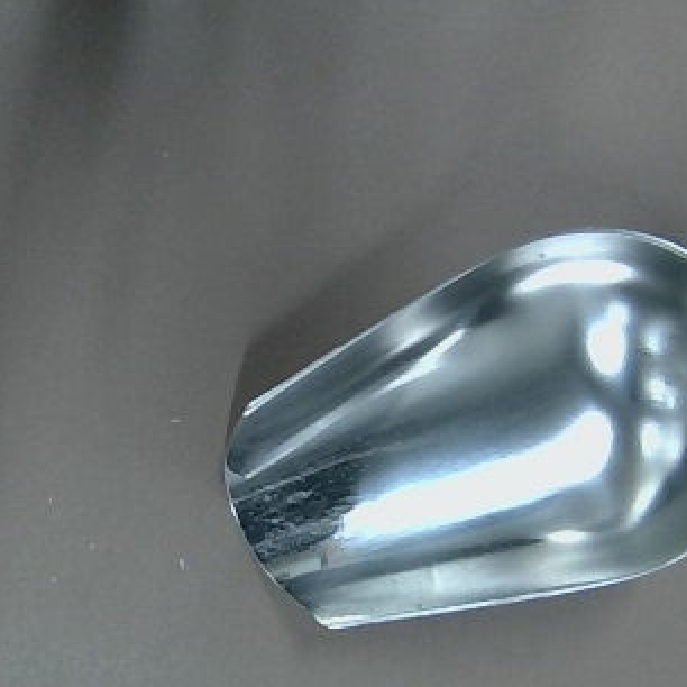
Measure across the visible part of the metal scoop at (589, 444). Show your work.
Real span ≈ 10.0 cm
Edge pixels: (552, 239), (614, 581)
Span in the image = √((614 − 552)² + (581 − 239)²) = 348 px
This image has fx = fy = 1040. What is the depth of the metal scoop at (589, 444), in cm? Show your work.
Distance from the camera = focal length × real span ÷ span in the image = 1040 × 10.0 ÷ 348 = 29.9 cm
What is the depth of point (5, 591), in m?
0.31
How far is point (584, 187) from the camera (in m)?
0.31
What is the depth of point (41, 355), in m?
0.30
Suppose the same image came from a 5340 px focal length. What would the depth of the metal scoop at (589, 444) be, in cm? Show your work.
Distance from the camera = focal length × real span ÷ span in the image = 5340 × 10.0 ÷ 348 = 153.4 cm
